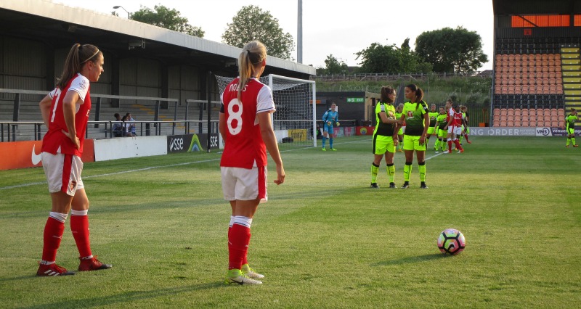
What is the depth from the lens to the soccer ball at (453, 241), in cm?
638.7
